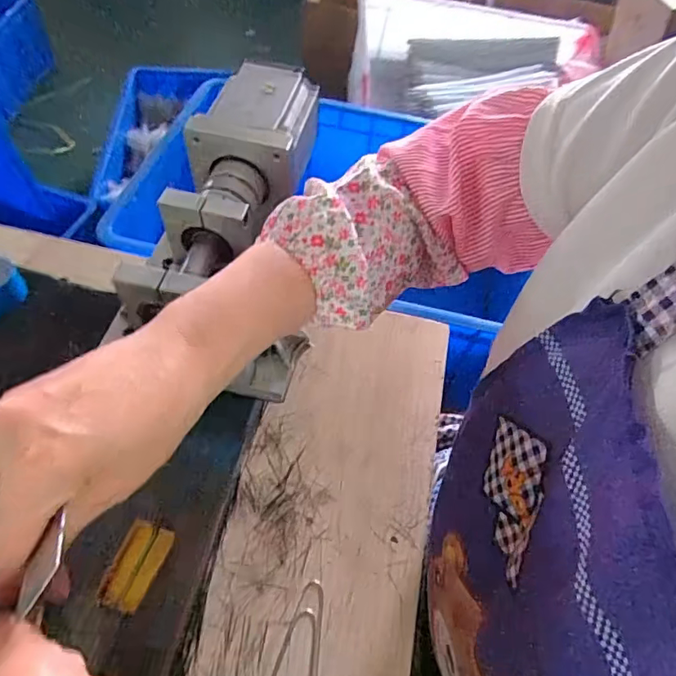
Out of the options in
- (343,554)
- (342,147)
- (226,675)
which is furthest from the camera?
(342,147)

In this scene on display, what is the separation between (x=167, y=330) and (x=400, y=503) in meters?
0.27

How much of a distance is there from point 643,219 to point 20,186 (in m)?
1.29

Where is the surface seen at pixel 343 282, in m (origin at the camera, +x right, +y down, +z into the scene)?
(0.003, -0.031, 0.282)

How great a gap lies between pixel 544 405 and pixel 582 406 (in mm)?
25

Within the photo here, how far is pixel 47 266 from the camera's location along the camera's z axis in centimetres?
52.1

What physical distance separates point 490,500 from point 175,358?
18.1 cm

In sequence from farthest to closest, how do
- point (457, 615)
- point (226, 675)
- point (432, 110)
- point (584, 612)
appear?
point (432, 110)
point (226, 675)
point (457, 615)
point (584, 612)

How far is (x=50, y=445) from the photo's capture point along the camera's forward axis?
191 mm

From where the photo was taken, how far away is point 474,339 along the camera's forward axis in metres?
0.64

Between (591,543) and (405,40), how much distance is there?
1386 millimetres

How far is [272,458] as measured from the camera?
436 mm

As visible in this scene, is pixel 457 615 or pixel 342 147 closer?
pixel 457 615

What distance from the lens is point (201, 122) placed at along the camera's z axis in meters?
0.38

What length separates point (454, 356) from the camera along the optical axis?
2.120ft

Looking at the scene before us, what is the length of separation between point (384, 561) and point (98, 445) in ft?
0.89

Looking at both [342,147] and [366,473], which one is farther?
[342,147]

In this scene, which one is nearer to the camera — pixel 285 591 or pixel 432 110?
pixel 285 591

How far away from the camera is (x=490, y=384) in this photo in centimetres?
29.3

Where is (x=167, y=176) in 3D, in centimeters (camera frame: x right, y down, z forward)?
(-24.9, -23.8, 73.6)

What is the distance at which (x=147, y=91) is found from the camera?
4.949 feet

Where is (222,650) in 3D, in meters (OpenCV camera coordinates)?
(-0.081, 0.222, 0.358)

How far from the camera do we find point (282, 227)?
11.28 inches
